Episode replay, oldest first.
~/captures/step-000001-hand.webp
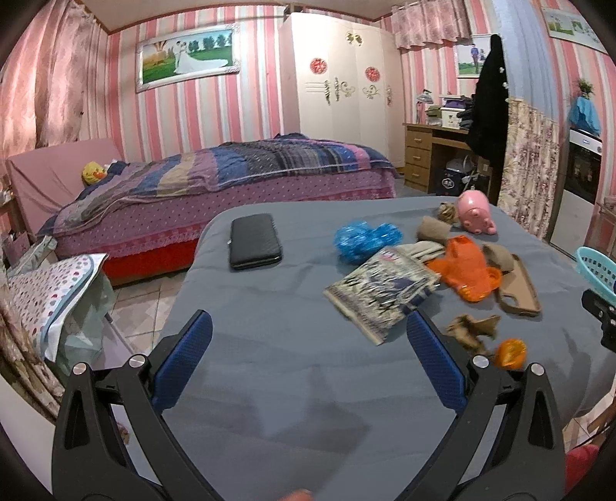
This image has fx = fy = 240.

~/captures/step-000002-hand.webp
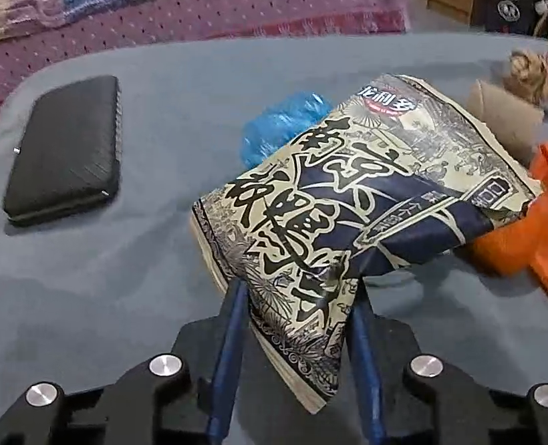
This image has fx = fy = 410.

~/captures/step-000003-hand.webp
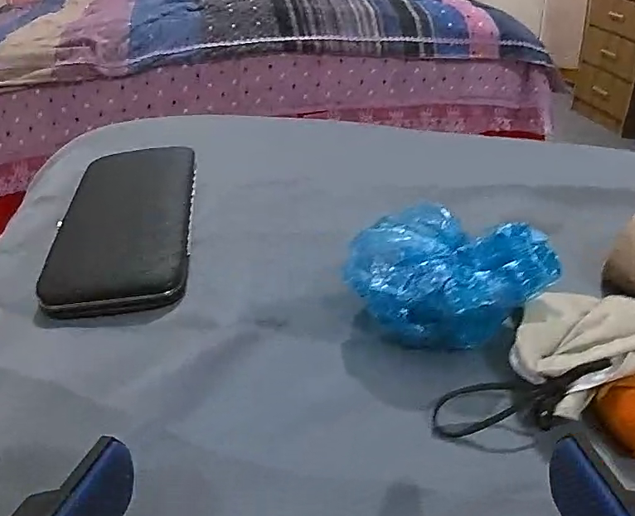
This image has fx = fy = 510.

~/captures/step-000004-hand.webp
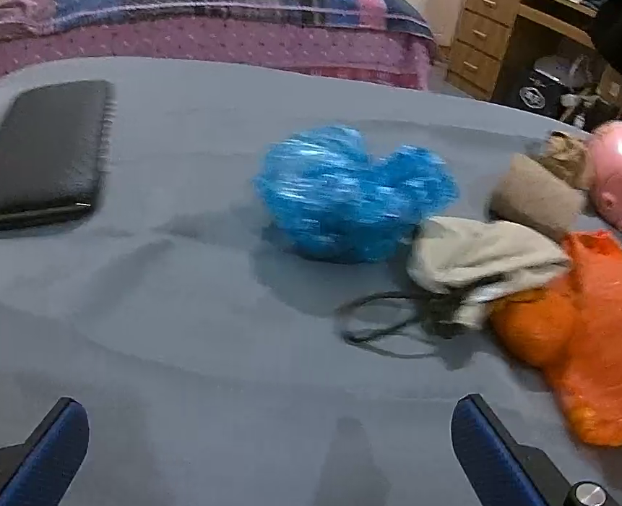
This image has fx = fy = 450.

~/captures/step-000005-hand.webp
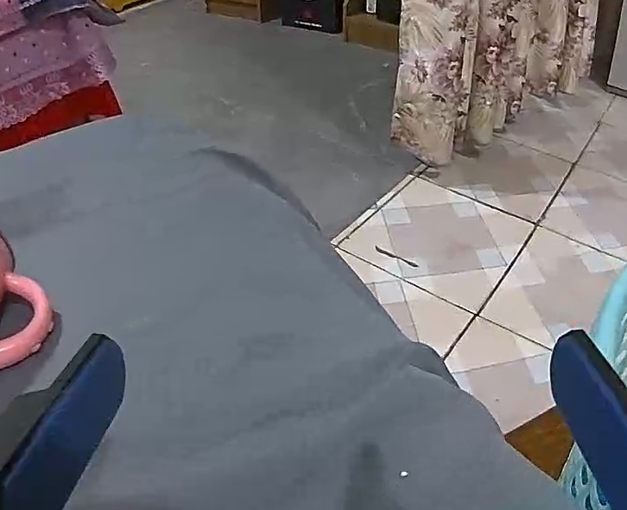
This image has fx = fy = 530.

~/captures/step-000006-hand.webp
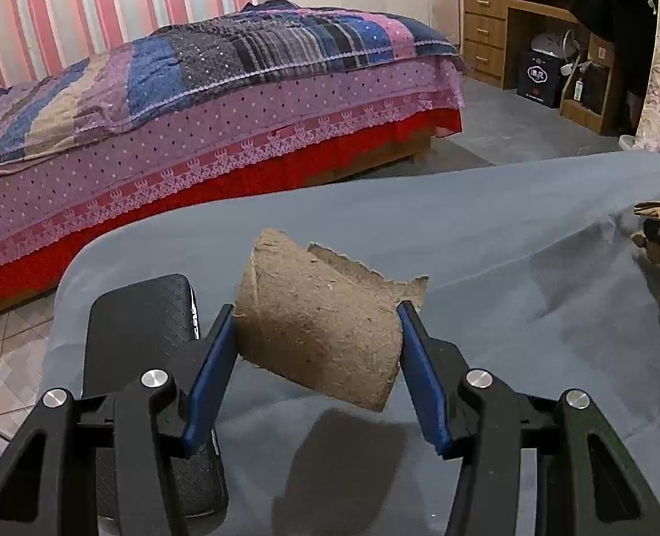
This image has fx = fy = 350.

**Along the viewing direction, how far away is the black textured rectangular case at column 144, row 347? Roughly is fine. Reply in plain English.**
Roughly 18 cm.

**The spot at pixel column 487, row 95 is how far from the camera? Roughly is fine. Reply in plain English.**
Looks like 176 cm.

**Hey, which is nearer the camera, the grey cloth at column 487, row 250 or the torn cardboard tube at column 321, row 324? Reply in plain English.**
It's the torn cardboard tube.

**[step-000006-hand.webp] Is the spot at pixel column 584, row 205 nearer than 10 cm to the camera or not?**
nope

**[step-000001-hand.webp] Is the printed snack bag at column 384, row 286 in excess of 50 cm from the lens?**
nope

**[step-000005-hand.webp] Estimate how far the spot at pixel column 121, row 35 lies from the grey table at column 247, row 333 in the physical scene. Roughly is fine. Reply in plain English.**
Around 231 cm, point to point.

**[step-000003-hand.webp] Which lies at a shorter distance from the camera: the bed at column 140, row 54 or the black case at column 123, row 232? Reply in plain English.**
It's the black case.

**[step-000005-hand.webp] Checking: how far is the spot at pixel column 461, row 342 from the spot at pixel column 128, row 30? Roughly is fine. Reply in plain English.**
Just about 206 cm.

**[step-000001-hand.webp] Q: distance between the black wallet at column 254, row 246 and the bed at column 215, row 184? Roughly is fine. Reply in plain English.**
About 80 cm.

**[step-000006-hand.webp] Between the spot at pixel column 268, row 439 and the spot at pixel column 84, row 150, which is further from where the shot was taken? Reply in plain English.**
I'd go with the spot at pixel column 84, row 150.

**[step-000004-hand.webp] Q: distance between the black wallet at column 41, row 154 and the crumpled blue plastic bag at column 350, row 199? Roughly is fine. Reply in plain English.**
~17 cm

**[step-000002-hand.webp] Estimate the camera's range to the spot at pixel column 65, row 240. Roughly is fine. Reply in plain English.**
21 cm or so.

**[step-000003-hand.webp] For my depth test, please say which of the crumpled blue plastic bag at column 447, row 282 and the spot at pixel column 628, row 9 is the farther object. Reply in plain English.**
That would be the spot at pixel column 628, row 9.

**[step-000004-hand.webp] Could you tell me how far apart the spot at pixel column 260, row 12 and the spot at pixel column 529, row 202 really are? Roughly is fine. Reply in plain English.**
About 91 cm apart.

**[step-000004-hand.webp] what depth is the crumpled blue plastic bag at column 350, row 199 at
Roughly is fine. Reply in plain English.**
19 cm from the camera.

